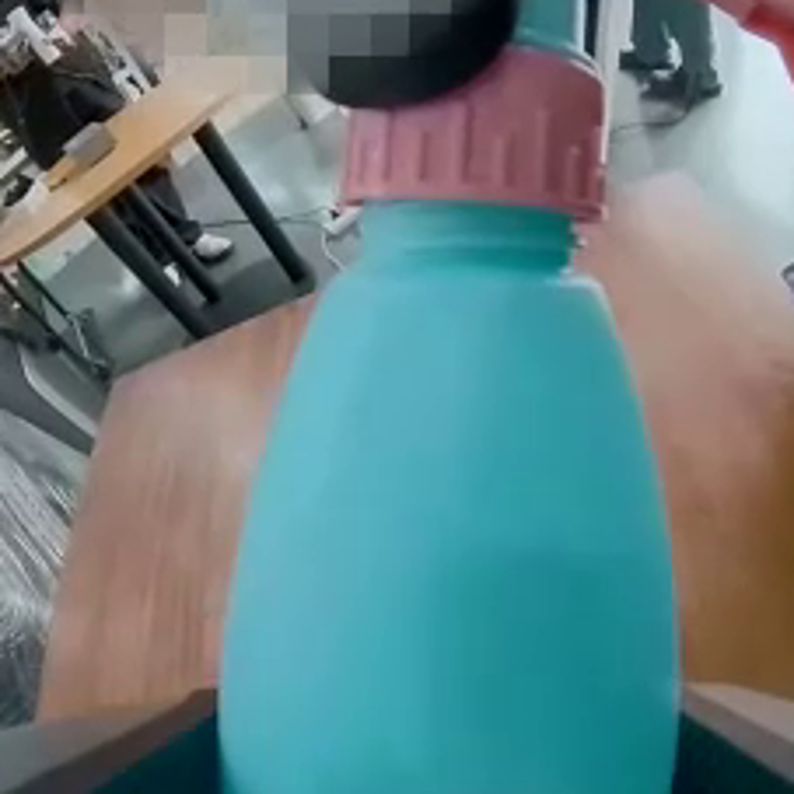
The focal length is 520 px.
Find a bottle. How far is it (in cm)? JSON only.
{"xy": [452, 659], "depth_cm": 5.3}
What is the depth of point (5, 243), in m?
1.105
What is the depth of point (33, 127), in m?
1.437
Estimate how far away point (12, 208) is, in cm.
119.6
